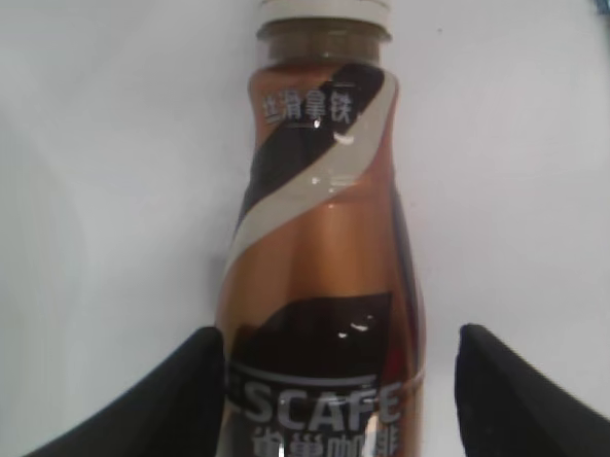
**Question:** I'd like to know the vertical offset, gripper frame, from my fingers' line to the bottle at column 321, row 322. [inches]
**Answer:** up 0.5 inches

